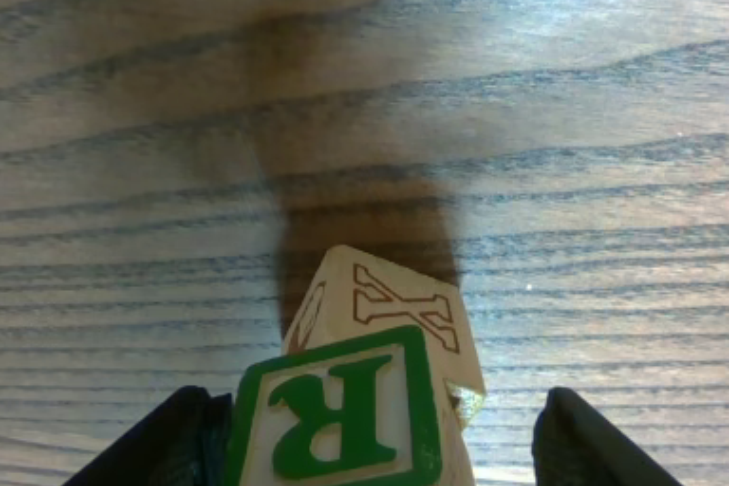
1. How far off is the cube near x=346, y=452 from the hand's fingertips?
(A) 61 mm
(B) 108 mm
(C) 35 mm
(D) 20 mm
(D)
